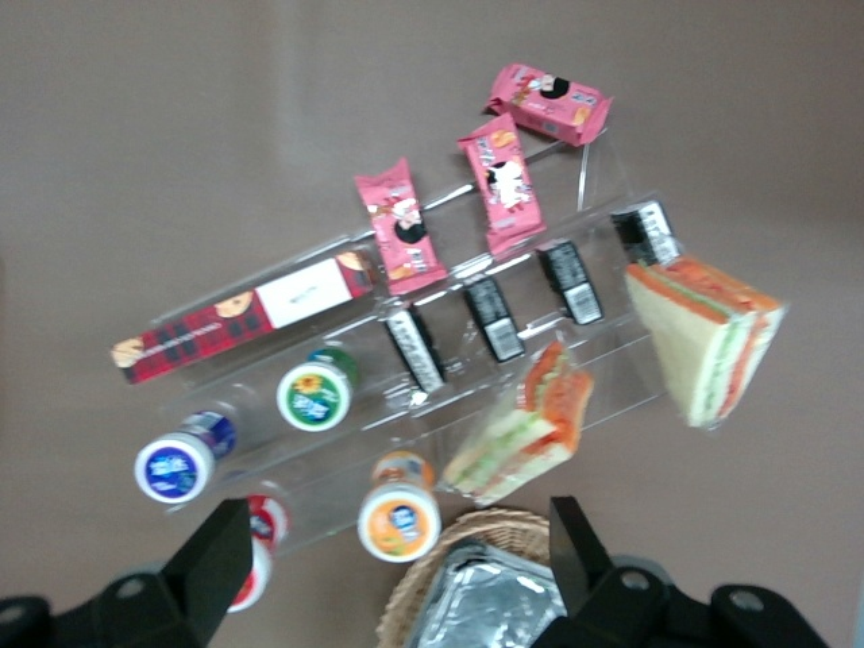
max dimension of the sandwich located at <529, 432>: 13.9 cm
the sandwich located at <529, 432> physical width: 5.8 cm
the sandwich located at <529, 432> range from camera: 33.7 cm
